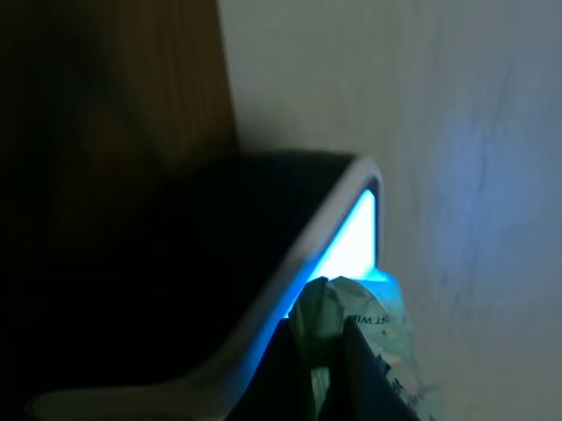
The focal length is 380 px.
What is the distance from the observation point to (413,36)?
16.0 cm

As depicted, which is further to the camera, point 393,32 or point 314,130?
point 314,130

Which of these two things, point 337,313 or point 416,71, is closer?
point 337,313

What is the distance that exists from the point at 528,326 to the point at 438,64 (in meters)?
0.17

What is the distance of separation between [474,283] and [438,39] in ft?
0.46

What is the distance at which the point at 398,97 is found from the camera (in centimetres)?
17.5

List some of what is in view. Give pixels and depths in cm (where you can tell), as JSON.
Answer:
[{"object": "small greenish packet", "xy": [350, 318], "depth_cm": 8.8}, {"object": "glowing scanner", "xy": [334, 248]}]

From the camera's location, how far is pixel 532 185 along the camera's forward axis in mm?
176

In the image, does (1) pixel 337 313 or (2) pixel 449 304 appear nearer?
(1) pixel 337 313

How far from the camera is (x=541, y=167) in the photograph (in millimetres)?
171

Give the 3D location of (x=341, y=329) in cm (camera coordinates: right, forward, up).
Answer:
(1.4, 8.4, -2.7)

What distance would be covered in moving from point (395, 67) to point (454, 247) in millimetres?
105

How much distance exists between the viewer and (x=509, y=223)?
0.19 meters

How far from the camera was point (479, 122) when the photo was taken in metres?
0.17

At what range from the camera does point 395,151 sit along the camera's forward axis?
0.19 metres

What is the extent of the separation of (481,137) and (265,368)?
15.6cm

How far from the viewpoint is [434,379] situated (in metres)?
0.27

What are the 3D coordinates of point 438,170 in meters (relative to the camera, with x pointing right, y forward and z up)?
(0.080, 0.186, 0.020)
